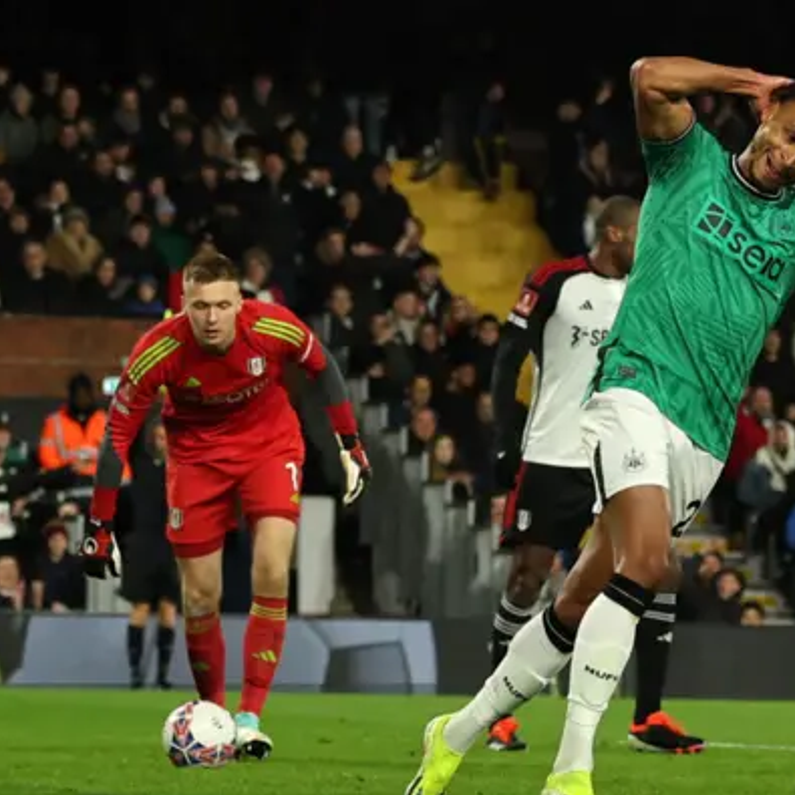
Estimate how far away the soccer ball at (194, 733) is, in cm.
2068.7
